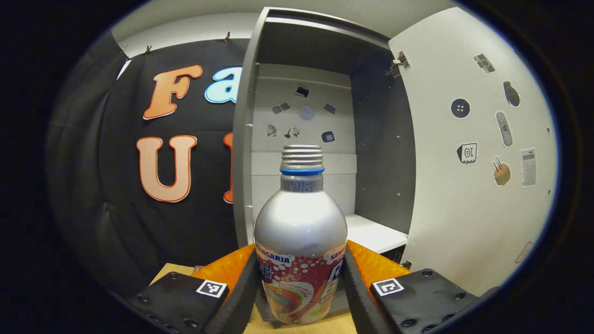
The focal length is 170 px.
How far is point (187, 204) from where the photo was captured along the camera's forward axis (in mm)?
563

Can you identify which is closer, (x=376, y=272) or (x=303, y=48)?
(x=376, y=272)

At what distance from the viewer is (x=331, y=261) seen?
87 mm

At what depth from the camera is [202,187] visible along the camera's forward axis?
57.4cm

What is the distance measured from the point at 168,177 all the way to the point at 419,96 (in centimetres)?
85.5

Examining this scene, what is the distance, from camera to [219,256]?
1.968 ft

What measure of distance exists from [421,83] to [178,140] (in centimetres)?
79.9

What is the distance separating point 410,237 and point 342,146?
0.383m

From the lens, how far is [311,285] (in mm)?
84

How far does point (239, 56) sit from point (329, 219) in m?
0.872

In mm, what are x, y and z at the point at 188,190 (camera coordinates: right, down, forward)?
(-418, 106, 563)

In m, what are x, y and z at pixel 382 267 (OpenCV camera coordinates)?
(0.054, 0.074, 0.081)

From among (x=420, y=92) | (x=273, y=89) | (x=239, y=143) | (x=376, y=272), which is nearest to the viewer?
(x=376, y=272)

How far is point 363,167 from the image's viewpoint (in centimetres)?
51.5

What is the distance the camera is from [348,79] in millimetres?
569

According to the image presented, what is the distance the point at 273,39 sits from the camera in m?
0.347

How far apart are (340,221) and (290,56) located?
0.578m

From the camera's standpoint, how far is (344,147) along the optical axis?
0.555m

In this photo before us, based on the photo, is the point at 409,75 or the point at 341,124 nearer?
the point at 409,75

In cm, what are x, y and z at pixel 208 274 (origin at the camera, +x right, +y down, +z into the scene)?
(-5.5, 7.6, 7.5)

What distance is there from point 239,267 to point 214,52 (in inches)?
37.60

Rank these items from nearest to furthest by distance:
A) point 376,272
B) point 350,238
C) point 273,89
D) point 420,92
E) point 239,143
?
point 376,272
point 239,143
point 420,92
point 350,238
point 273,89
